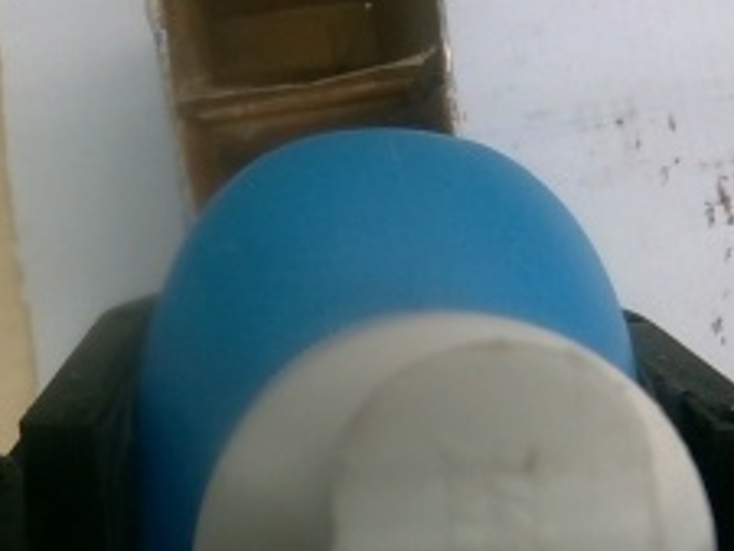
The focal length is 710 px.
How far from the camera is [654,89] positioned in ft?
1.475

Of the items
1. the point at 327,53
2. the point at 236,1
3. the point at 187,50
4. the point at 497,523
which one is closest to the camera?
the point at 497,523

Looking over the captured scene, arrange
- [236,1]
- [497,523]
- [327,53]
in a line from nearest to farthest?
[497,523] < [236,1] < [327,53]

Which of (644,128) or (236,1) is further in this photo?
(644,128)

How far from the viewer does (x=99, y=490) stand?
71 mm

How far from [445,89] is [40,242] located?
0.283 metres

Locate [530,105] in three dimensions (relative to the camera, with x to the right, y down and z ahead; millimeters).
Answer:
(97, -102, 443)

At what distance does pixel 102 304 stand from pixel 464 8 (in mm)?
286

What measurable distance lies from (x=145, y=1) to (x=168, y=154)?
0.096m

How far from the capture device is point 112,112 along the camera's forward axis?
42.7 centimetres

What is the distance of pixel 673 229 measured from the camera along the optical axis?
44.9 centimetres

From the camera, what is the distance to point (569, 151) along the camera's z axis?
1.457 ft

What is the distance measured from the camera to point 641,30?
17.70 inches

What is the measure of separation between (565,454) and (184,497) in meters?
0.041

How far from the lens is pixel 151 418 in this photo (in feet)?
0.264

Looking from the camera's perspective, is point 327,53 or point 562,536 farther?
point 327,53

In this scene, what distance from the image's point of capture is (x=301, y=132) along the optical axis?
0.340m

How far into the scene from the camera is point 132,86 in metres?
0.428

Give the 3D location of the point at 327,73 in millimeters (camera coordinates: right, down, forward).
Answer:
(-25, -122, 431)

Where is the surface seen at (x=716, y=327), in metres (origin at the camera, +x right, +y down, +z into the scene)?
(0.211, 0.032, 0.451)
